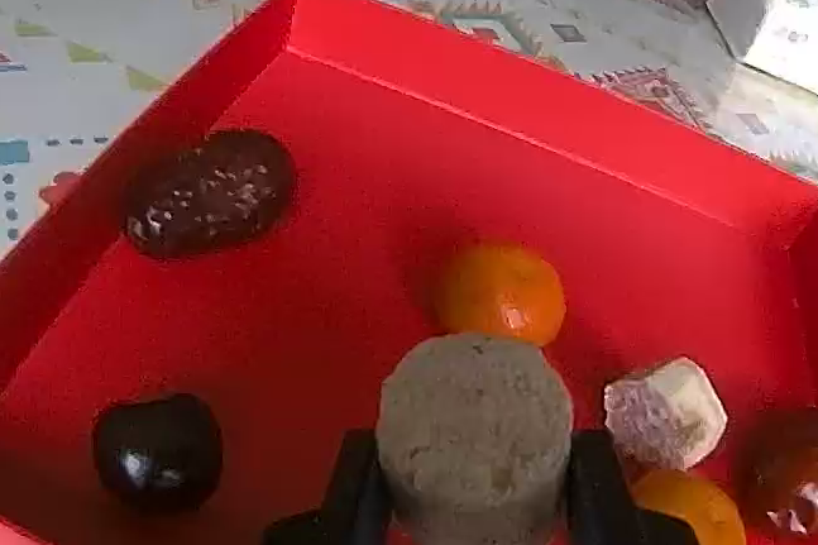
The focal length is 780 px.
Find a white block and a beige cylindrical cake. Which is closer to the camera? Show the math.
White block: at (668, 409), depth ≈ 18.9 cm
Beige cylindrical cake: at (476, 409), depth ≈ 11.4 cm
Comparison: 11.4 < 18.9
Closer to the camera: beige cylindrical cake
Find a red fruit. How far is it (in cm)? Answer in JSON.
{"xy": [794, 473], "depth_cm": 19.1}
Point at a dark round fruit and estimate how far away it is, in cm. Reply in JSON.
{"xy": [157, 453], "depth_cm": 14.4}
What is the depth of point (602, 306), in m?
0.251
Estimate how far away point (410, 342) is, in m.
0.214
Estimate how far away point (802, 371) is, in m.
0.261
